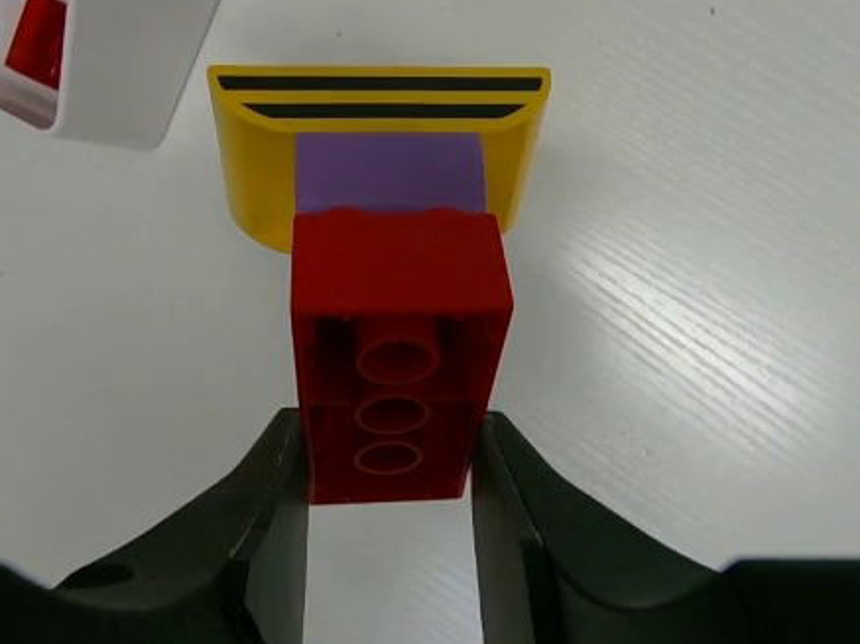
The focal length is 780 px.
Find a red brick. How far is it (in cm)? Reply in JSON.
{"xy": [398, 306], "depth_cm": 10.6}
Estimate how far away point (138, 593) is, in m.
0.065
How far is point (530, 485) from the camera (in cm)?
10.3
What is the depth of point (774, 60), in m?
0.277
